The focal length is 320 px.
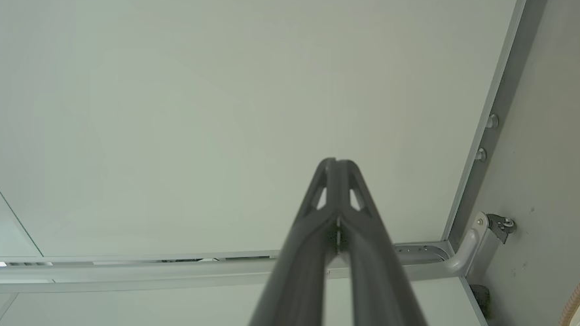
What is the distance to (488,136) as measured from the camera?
0.78 metres

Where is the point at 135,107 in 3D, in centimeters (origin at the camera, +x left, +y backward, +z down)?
(31.2, -68.2, -11.3)

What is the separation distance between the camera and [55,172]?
30.70 inches

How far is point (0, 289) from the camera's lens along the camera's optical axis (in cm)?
84.9

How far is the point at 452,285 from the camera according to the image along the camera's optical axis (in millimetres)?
787

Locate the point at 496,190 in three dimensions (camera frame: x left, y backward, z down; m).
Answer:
(-0.518, -0.759, 0.070)

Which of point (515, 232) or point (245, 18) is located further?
point (515, 232)

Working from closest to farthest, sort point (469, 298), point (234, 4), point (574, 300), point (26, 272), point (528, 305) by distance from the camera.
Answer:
point (574, 300) < point (234, 4) < point (528, 305) < point (469, 298) < point (26, 272)

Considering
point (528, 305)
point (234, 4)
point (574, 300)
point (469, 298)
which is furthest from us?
point (469, 298)

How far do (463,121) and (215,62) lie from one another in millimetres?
551

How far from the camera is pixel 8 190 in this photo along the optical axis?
0.81 m

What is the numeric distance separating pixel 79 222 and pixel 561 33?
3.817ft

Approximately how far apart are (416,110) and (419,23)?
0.19 meters

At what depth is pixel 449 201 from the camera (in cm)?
83.8

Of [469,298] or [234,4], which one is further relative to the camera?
[469,298]

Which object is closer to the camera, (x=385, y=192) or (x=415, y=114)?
(x=415, y=114)

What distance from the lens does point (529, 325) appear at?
65.5cm

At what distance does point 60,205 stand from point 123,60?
1.439 ft

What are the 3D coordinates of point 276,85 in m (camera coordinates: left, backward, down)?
(0.026, -0.659, -0.159)

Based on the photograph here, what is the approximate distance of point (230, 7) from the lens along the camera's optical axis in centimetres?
57.3

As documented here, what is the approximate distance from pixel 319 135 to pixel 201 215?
0.37 metres

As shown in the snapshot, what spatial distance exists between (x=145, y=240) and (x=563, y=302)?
978 millimetres

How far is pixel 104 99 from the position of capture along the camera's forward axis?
671mm
